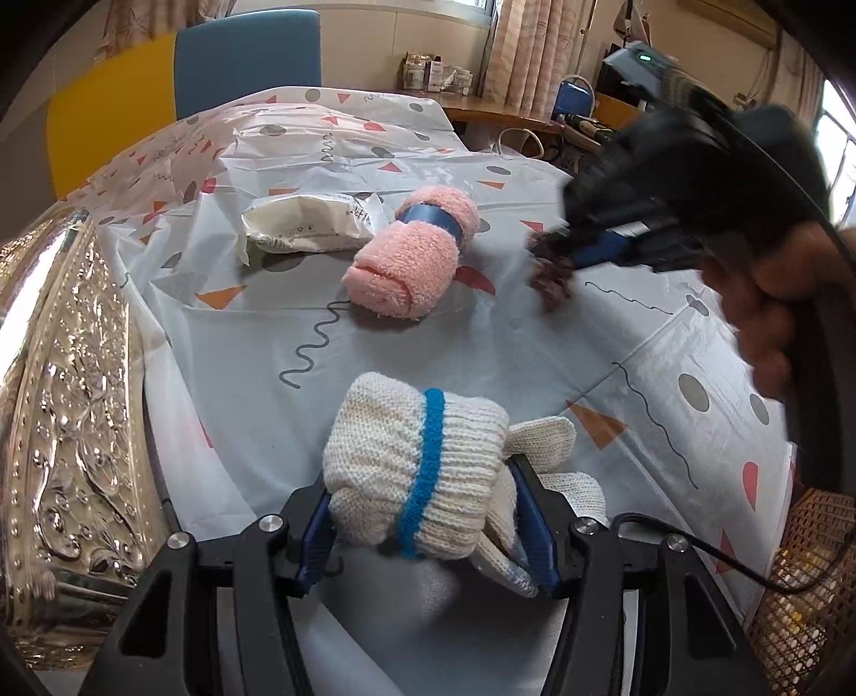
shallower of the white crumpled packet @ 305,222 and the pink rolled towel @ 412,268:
pink rolled towel
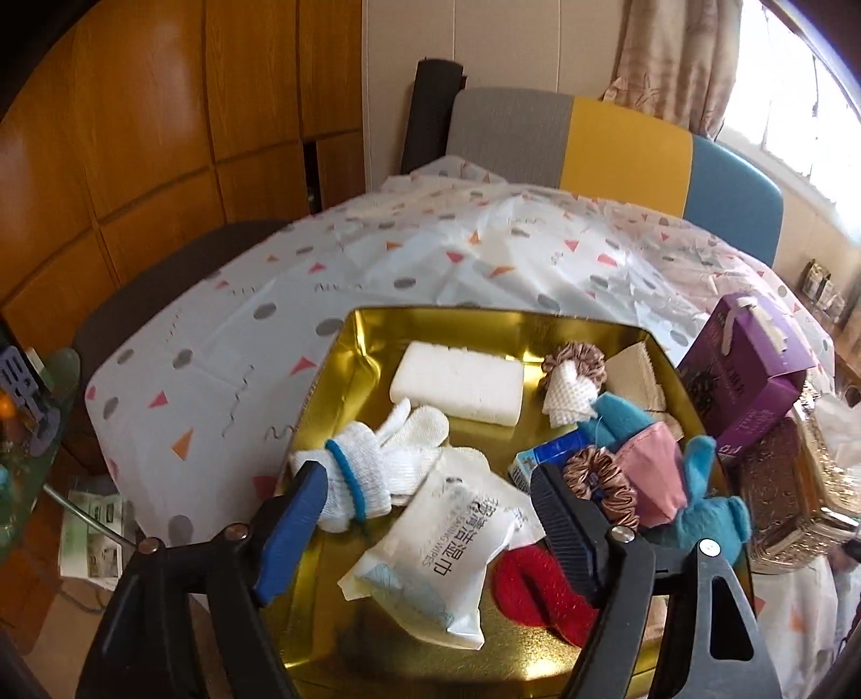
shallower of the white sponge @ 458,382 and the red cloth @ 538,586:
red cloth
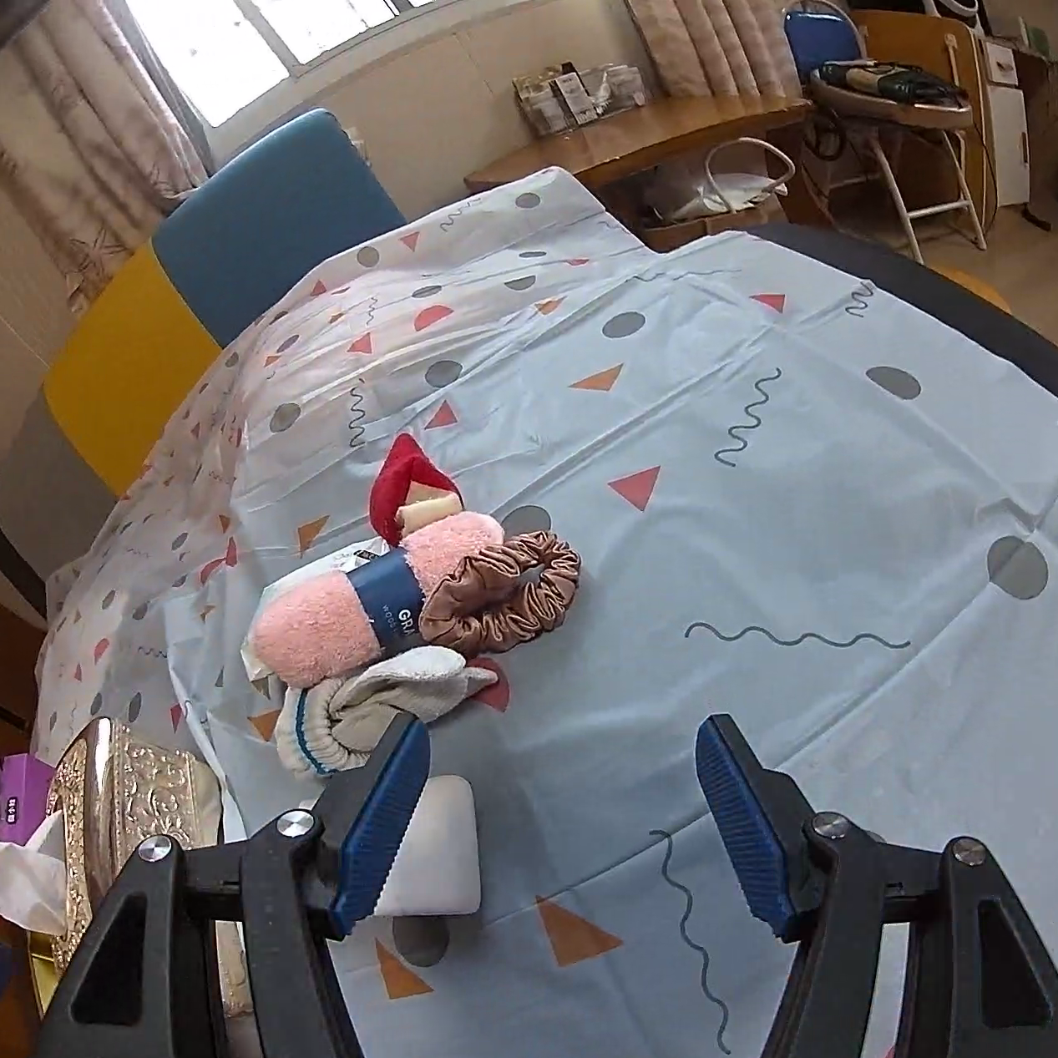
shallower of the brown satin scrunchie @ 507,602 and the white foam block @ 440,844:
white foam block
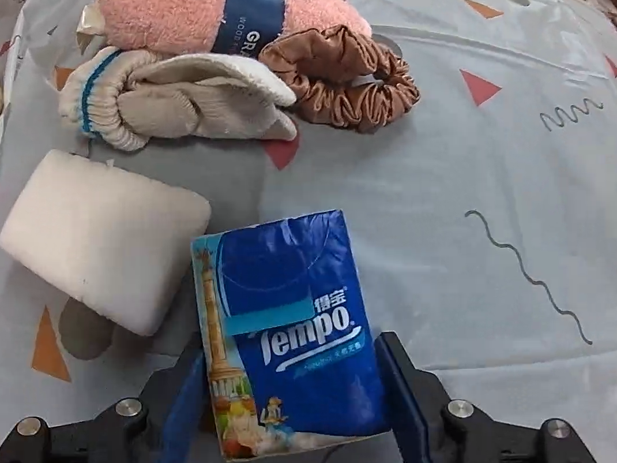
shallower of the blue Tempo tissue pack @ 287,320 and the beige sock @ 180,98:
blue Tempo tissue pack
